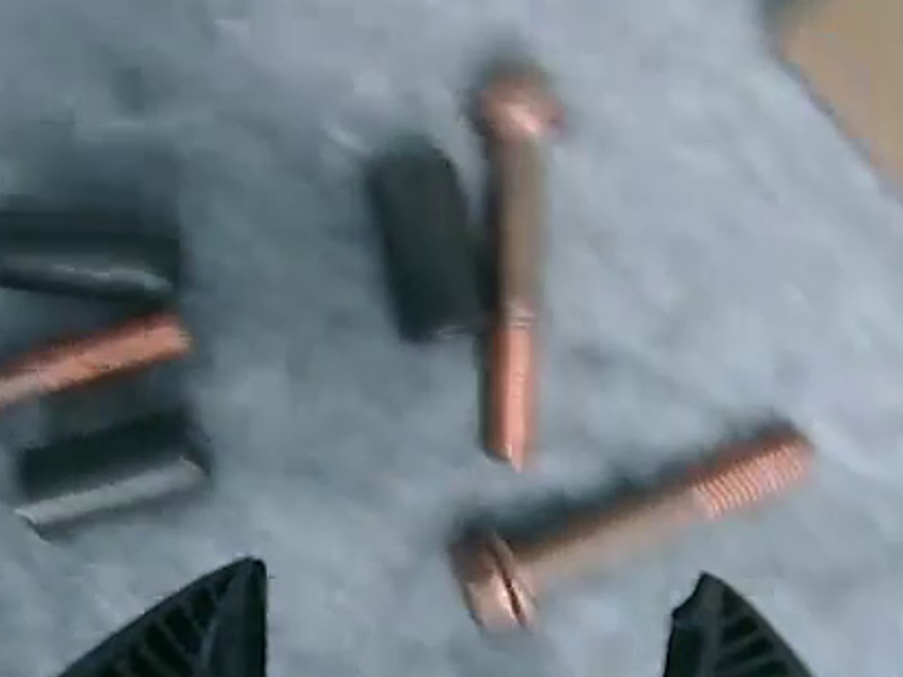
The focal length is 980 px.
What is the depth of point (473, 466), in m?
0.196
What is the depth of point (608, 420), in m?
0.197
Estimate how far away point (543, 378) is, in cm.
19.7
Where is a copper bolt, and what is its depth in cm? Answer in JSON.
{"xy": [501, 568], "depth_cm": 18.4}
